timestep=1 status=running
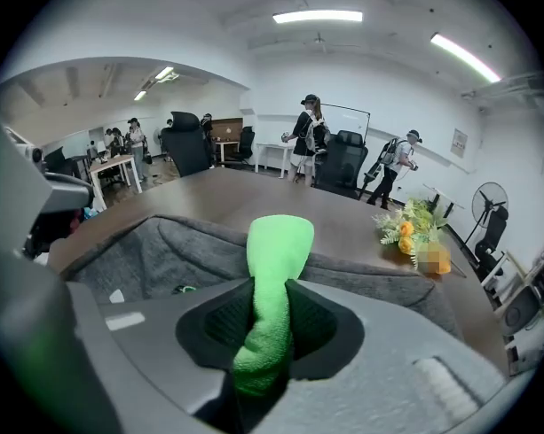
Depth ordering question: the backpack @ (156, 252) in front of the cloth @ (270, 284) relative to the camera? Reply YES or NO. NO
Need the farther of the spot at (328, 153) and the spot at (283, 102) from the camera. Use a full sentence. Of the two, the spot at (328, 153) and the spot at (283, 102), the farther is the spot at (283, 102).
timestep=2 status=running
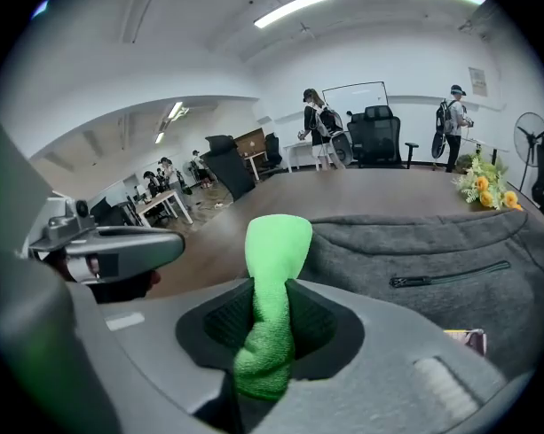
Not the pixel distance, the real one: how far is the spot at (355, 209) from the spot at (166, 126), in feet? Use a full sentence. distance from the spot at (355, 209) to the spot at (166, 126) is roughly 18.0 ft
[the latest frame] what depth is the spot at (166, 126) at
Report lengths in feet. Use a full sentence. Along the camera's viewing axis, the spot at (166, 126) is 10.5 ft out.
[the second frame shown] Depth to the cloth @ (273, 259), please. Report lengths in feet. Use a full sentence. From where the picture was taken, the cloth @ (273, 259) is about 0.3 ft away.
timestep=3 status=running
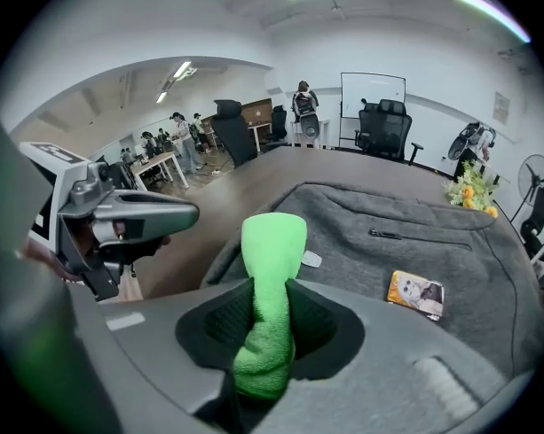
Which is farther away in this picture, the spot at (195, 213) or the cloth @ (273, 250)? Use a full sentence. As for the spot at (195, 213) and the cloth @ (273, 250), the farther away is the spot at (195, 213).
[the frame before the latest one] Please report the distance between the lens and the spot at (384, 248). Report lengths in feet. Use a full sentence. The spot at (384, 248) lies at roughly 0.4 ft from the camera.
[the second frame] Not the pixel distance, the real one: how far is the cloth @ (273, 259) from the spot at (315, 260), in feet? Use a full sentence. The segment joining the cloth @ (273, 259) and the spot at (315, 260) has a length of 0.2 ft.
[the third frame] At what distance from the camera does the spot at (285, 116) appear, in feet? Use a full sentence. The spot at (285, 116) has a depth from the camera of 9.0 ft.
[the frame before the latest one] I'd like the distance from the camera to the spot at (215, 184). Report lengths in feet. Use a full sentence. Along the camera's viewing axis, the spot at (215, 184) is 16.4 ft out.
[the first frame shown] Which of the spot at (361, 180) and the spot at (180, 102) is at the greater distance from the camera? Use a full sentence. Given the spot at (361, 180) and the spot at (180, 102), the farther one from the lens is the spot at (180, 102).
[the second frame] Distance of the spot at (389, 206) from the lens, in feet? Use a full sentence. The depth of the spot at (389, 206) is 0.8 ft.
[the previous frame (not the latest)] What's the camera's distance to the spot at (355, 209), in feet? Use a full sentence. Seen from the camera, the spot at (355, 209) lies at a depth of 0.9 ft.
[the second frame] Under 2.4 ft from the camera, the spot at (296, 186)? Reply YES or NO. YES
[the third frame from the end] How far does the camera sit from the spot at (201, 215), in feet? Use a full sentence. The picture puts the spot at (201, 215) at a depth of 1.0 ft.
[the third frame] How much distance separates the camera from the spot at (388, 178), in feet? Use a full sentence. From where the picture was taken, the spot at (388, 178) is about 1.1 ft away.
